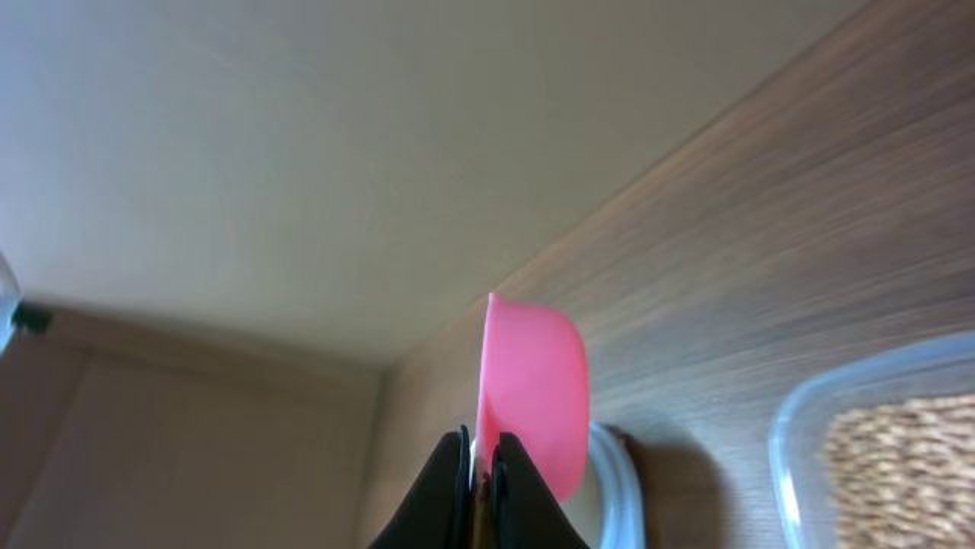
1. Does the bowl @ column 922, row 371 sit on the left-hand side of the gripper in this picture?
No.
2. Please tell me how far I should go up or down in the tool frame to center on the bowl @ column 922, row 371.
Move the gripper 64 millimetres down.
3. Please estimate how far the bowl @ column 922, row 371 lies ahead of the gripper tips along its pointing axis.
It's 116 millimetres.
